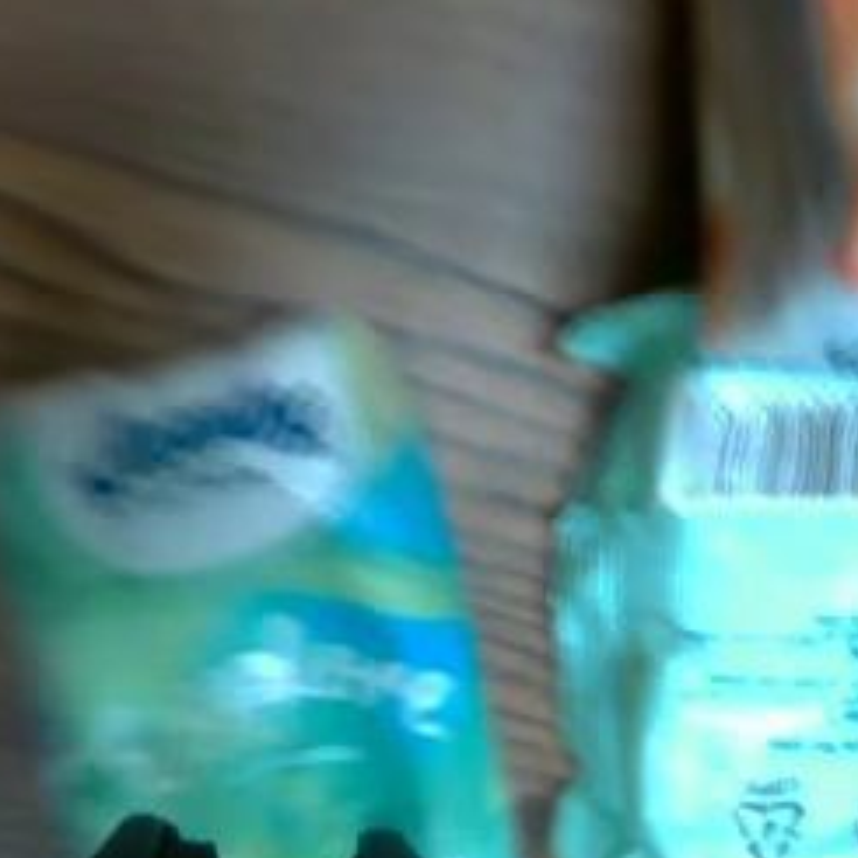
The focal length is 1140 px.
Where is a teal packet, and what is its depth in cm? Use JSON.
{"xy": [204, 492], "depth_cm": 14.5}
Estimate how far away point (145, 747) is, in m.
0.149
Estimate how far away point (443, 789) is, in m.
0.153
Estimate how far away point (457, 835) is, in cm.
15.5
